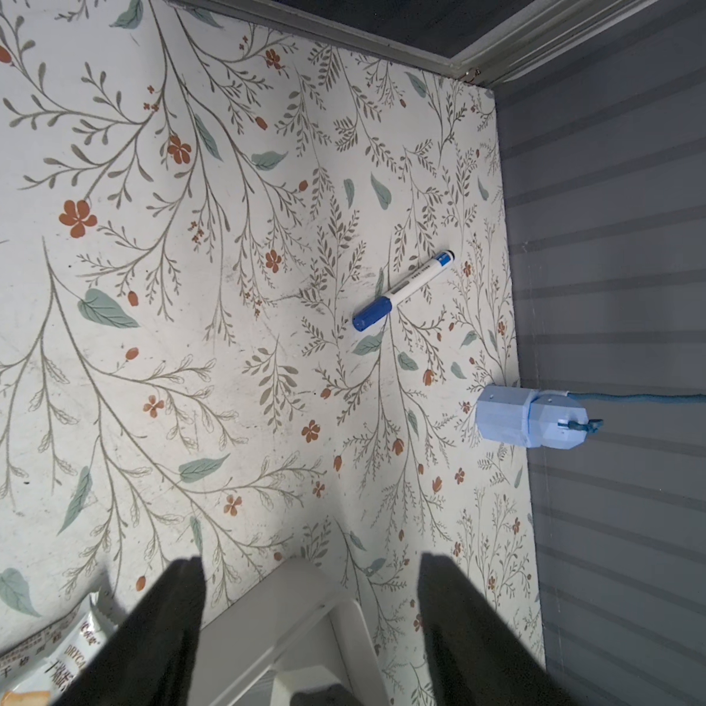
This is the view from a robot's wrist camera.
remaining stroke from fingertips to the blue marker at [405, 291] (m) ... 0.281
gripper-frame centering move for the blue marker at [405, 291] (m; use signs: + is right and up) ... [+0.091, -0.027]
